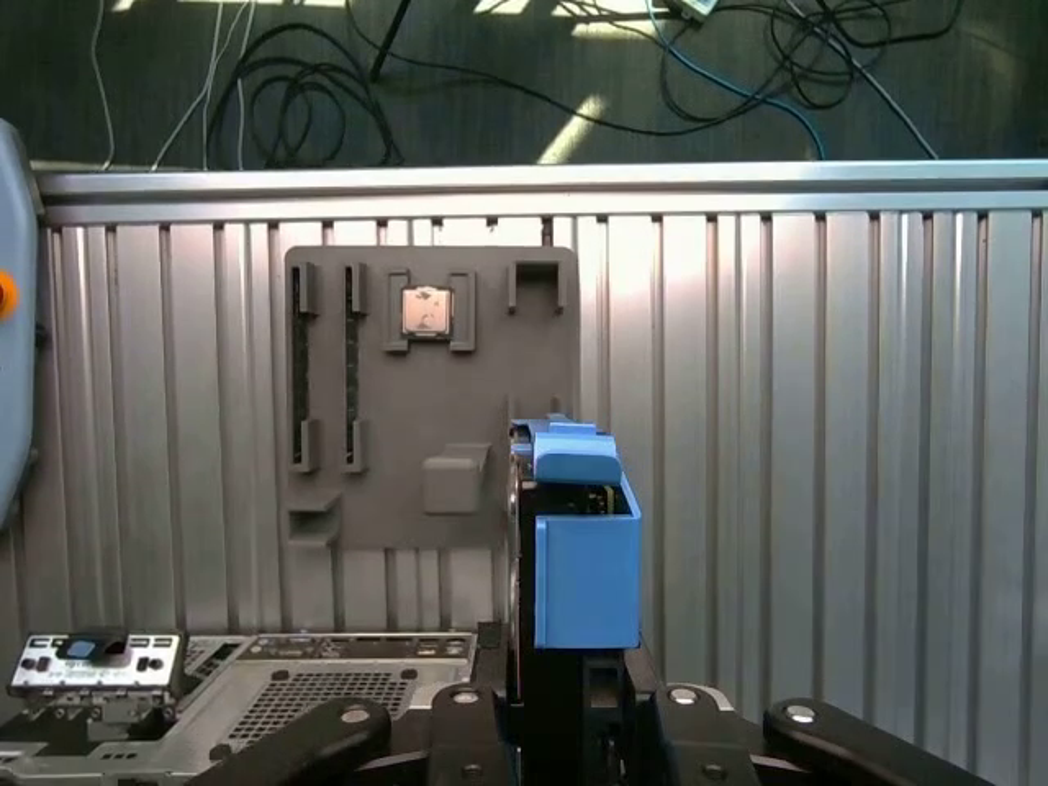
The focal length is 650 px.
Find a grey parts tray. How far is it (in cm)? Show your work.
Pixel: (420, 347)
Opposite edges: (432, 248), (432, 547)
Span in pixels = 547 - 248 = 299 px
Real span: about 21.5 cm
Depth = focal length * real span / span in pixels = 650 * 21.5 / 299 = 46.7 cm
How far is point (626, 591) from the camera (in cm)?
11.8
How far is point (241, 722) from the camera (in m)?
0.351
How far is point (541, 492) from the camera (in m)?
0.126
